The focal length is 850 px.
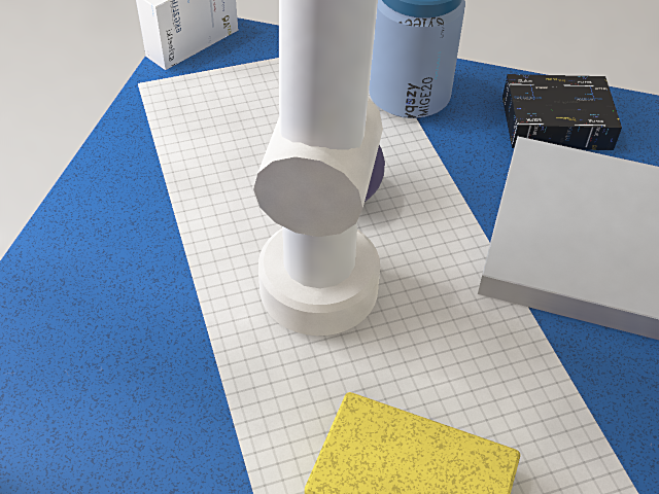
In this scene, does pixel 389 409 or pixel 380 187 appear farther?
pixel 380 187

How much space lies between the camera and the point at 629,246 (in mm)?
631

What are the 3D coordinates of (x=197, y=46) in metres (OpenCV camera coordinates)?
(-0.126, -0.191, 0.810)

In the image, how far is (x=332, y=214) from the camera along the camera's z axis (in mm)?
510

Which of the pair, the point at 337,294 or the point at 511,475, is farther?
the point at 337,294

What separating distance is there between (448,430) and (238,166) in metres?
0.302

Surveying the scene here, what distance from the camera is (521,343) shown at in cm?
60.1

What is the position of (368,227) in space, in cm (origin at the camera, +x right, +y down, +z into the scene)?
(3.1, -1.5, 67.0)

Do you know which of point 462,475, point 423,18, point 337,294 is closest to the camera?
point 462,475

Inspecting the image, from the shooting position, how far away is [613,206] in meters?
0.658

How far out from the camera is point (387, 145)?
2.407ft

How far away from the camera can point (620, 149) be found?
0.736 m

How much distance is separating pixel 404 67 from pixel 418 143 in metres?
0.068

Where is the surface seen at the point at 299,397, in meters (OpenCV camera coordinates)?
(-0.020, 0.101, 0.569)

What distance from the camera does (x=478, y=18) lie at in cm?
196.3

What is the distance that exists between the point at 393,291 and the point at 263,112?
8.97 inches

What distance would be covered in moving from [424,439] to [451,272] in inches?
6.32

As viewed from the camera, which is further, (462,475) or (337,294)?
(337,294)

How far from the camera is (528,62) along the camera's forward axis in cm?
185.7

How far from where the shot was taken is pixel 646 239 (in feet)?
2.087

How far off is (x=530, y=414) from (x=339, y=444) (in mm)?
136

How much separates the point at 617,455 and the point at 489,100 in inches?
14.02

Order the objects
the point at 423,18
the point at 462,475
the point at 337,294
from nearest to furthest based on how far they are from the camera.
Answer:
the point at 462,475
the point at 337,294
the point at 423,18
